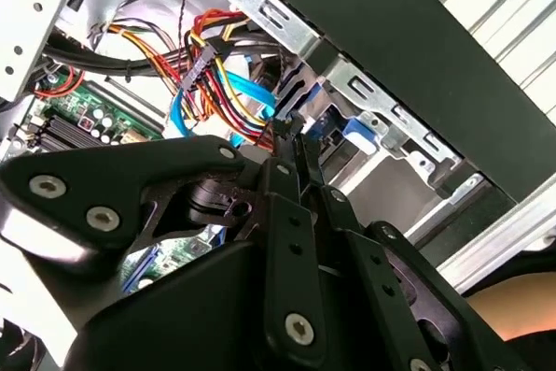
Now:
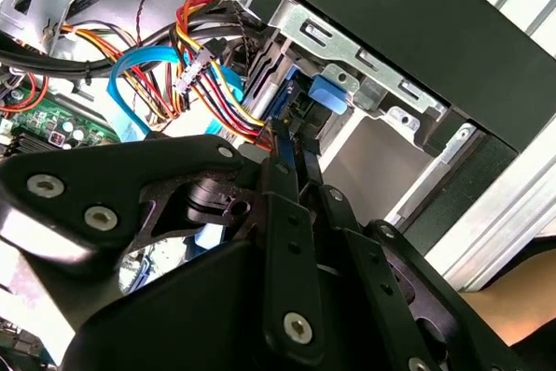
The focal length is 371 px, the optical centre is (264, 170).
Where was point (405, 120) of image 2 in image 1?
[423, 163]
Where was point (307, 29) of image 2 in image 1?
[353, 84]
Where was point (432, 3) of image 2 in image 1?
[464, 75]
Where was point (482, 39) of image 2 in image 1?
[502, 109]
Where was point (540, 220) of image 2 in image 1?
[522, 241]
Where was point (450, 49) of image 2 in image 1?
[473, 113]
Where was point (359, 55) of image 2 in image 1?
[394, 110]
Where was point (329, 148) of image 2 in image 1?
[353, 178]
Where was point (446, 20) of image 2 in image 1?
[474, 90]
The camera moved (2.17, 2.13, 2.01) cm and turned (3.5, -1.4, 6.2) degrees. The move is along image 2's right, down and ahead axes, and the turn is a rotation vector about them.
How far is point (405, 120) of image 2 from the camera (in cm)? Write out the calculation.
In image 1: (423, 163)
Lens distortion: small
Without the rotation = (423, 163) rotated by (-3.5, 1.4, -6.2) degrees = (433, 168)
Parallax in y = 168 - 120 = 48 px
Pixels from centre = 168 - 170 = -2 px
Depth = (focal length × move down - pixels from centre × move ahead) / parallax = (371 × 2.13 - (-2) × 2.01) / 48 = (790.23 - (-4.02)) / 48 = 794.25 / 48 = 16.5 cm
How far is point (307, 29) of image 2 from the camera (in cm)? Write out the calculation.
In image 1: (353, 84)
Lens distortion: small
Without the rotation = (353, 84) rotated by (-3.5, 1.4, -6.2) degrees = (353, 98)
Parallax in y = 98 - 29 = 69 px
Pixels from centre = 98 - 170 = -72 px
Depth = (focal length × move down - pixels from centre × move ahead) / parallax = (371 × 2.13 - (-72) × 2.01) / 69 = (790.23 - (-144.72)) / 69 = 934.95 / 69 = 13.6 cm
